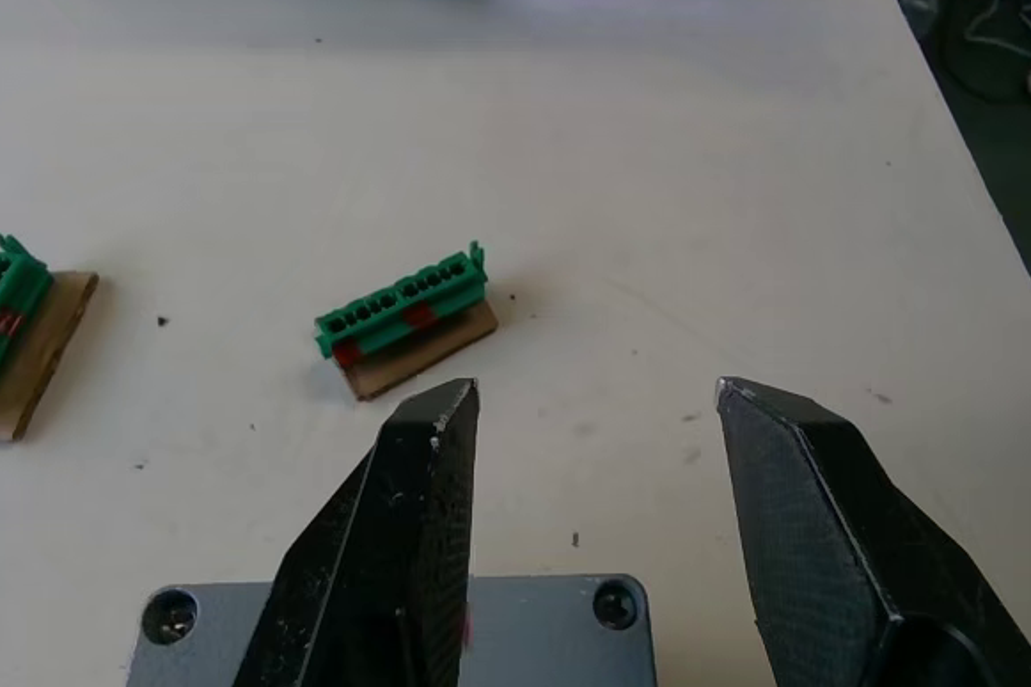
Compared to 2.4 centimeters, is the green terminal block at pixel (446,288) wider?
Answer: no
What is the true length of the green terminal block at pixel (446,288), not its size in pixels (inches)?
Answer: 1.8 inches
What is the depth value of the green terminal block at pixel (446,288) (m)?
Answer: 0.183 meters
